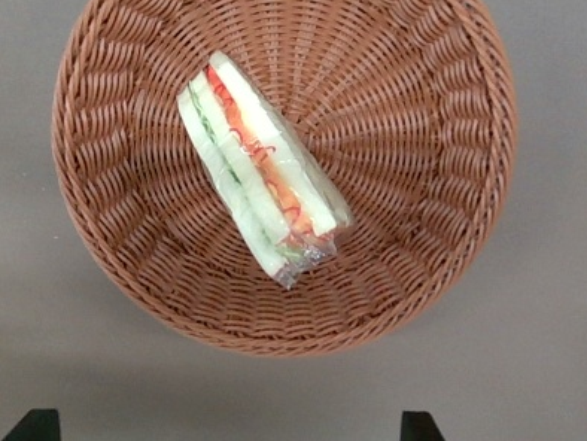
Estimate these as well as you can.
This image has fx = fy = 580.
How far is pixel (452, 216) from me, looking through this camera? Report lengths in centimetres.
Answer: 39.4
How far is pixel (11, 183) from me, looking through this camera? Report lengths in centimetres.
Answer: 42.6
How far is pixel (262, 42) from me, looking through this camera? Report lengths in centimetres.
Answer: 38.3
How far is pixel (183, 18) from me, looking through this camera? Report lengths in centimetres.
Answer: 38.0
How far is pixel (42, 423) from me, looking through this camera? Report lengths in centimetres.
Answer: 13.4
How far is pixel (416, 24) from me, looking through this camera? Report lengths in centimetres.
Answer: 37.3
